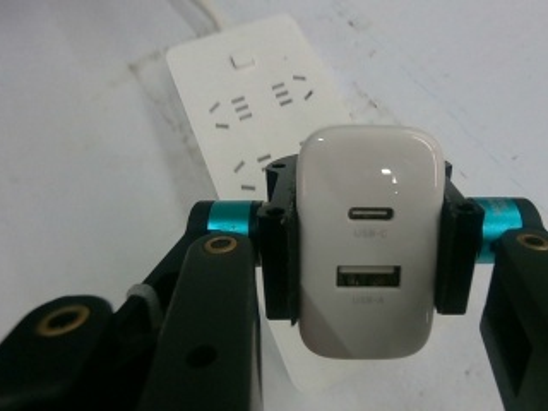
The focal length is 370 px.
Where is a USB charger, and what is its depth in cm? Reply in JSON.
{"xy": [369, 240], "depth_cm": 9.2}
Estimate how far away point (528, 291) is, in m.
0.063
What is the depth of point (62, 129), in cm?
24.2
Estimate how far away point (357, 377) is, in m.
0.194
